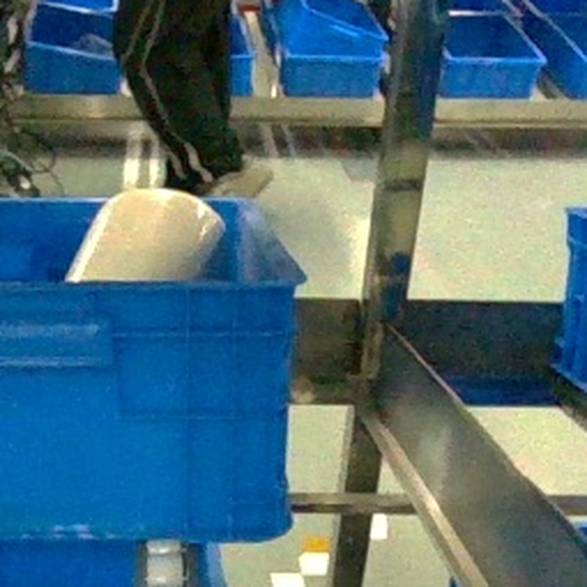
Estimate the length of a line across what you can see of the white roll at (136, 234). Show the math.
Real span ≈ 12.0 cm
Edge pixels: (85, 236), (221, 233)
Span in pixels = sqrt((221 - 85)^2 + (236 - 233)^2) = 136 px
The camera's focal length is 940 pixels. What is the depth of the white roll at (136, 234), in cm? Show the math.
Distance = focal length * real span / span in pixels = 940 * 12.0 / 136 = 82.9 cm
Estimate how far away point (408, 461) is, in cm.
78.9
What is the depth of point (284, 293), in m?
0.52
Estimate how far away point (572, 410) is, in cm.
92.9
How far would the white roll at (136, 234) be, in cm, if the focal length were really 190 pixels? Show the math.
Distance = focal length * real span / span in pixels = 190 * 12.0 / 136 = 16.8 cm
